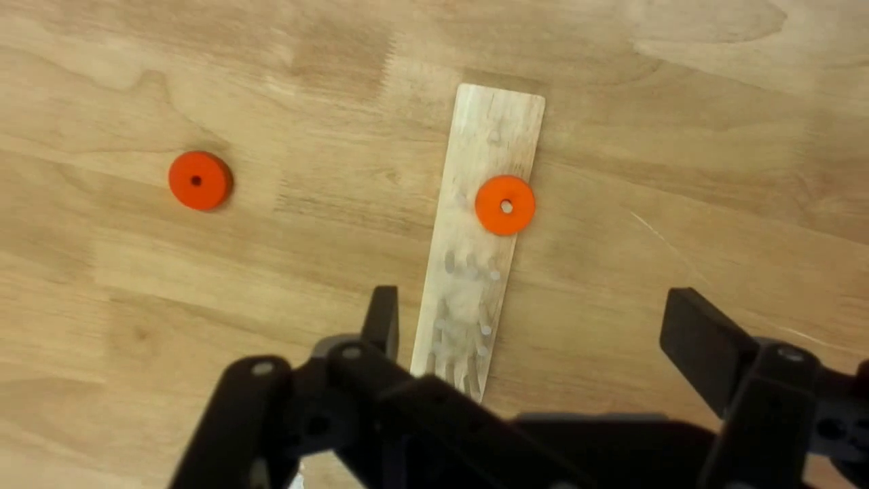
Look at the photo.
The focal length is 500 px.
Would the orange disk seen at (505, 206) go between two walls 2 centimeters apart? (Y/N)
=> N
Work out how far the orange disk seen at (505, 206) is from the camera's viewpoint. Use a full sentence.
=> The orange disk seen at (505, 206) lies at roughly 30.9 centimeters from the camera.
